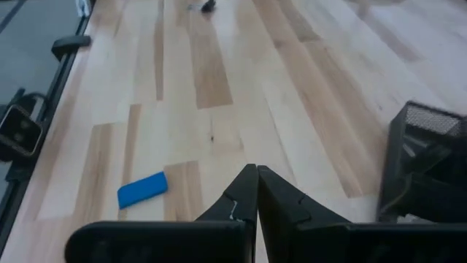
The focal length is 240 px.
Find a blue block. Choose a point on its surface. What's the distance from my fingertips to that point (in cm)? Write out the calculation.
Where the fingertips would meet: pixel (257, 173), depth ≈ 10.9 cm
Blue block: pixel (142, 189), depth ≈ 23.4 cm
Forward = object depth - fingertip depth = 23.4 - 10.9 = 12.5 cm
Right of the fingertips ≈ -10.2 cm
Down from the fingertips ≈ 3.7 cm
Total distance = sqrt(forward^2 + right^2 + down^2) = sqrt(12.5^2 + (-10.2)^2 + 3.7^2) = 16.6 cm
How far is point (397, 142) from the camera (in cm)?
23.4
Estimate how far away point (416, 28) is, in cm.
40.3
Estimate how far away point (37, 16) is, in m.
0.47
